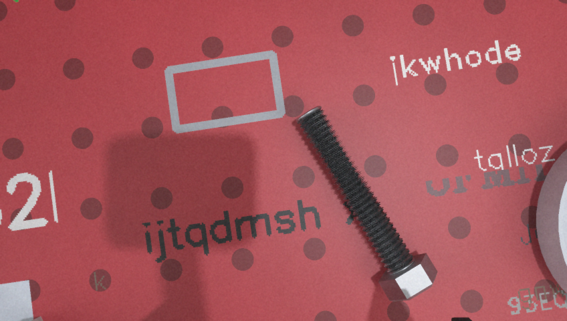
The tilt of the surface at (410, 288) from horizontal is 0°.
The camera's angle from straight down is 3°.
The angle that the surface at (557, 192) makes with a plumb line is 1°.
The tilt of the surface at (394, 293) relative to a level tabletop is 60°.
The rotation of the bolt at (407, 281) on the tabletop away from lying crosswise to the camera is 59°.
